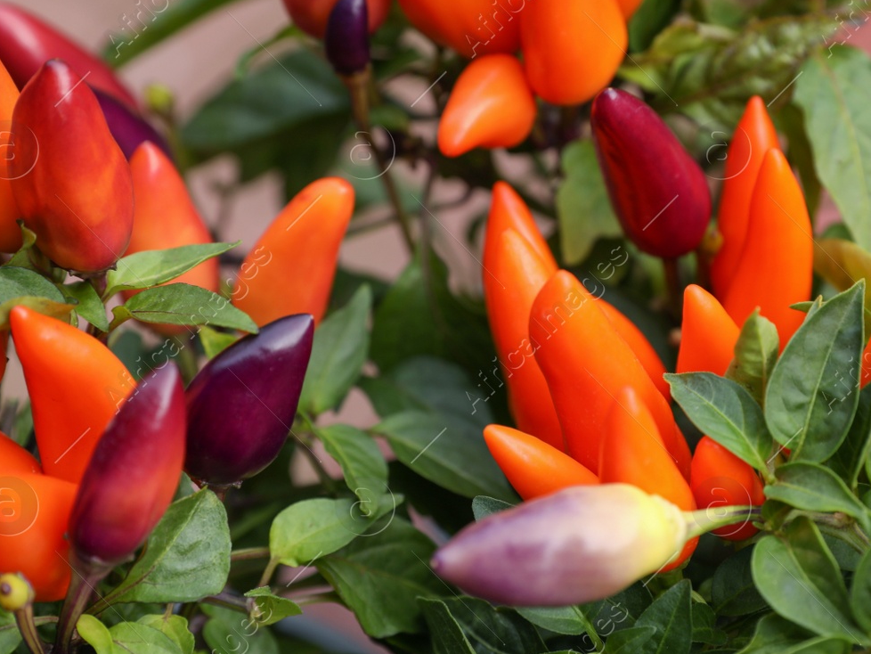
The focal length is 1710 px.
[request] The pale purple pepper bud seen at column 565, row 546 is how far from the point at column 541, row 30? Report lengths in mm.
[reply] 113 mm
[request] Which has the lower depth value, the point at column 541, row 30 or the pale purple pepper bud seen at column 565, row 546?
[reply] The pale purple pepper bud seen at column 565, row 546
[request] What's the camera's distance to the point at column 772, row 34? Report lengths in mm.
[reply] 346 mm
[request] Give me the depth of the point at column 823, row 587. Report lengths in mm.
[reply] 250 mm
[request] what is distance between the point at column 823, row 587 and the point at column 521, row 457
Report lengths in mm.
[reply] 51 mm
[request] Depth reading at the point at column 521, row 457? Report lengths in mm.
[reply] 267 mm
